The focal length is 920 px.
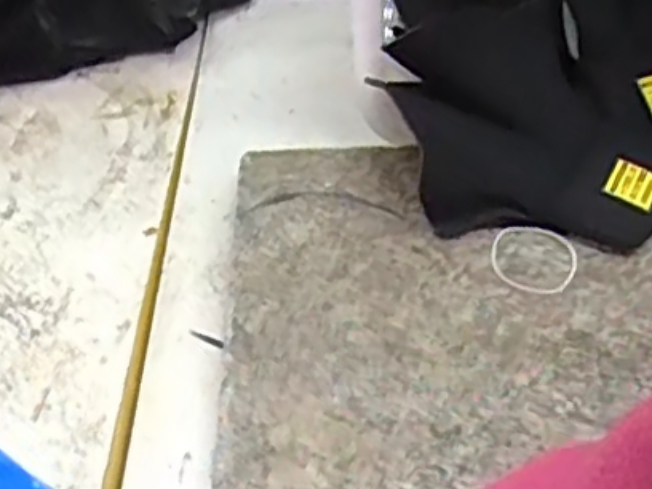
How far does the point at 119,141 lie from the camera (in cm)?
67.0

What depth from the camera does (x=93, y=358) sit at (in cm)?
51.7

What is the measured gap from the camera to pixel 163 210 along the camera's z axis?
0.613 m

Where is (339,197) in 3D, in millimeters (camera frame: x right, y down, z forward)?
(9, -30, 585)

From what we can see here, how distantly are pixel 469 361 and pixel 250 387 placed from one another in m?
0.119

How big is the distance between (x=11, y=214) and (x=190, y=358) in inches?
6.93

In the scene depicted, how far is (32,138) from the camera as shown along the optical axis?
0.681 meters

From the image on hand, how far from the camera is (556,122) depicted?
1.928 ft

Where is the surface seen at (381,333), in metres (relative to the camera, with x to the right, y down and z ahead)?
(0.031, 0.049, 0.508)

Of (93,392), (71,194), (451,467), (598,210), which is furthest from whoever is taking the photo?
(71,194)

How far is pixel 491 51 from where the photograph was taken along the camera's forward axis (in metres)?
0.595

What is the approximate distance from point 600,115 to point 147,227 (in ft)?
0.989

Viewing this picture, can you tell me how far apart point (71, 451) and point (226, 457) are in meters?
0.082

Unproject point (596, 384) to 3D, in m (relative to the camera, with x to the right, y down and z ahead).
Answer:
(0.142, 0.073, 0.473)

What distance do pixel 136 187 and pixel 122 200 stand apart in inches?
0.63

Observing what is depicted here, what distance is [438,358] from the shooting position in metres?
0.495

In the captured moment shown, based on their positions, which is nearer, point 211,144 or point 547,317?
point 547,317

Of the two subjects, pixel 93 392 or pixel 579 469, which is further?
pixel 93 392

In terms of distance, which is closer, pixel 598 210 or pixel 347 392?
pixel 347 392

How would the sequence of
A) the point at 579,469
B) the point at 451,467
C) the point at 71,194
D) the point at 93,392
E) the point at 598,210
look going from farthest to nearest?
the point at 71,194
the point at 598,210
the point at 93,392
the point at 451,467
the point at 579,469

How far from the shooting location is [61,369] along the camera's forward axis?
513mm

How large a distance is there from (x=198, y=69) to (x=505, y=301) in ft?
1.120

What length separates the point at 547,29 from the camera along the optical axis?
59.9cm
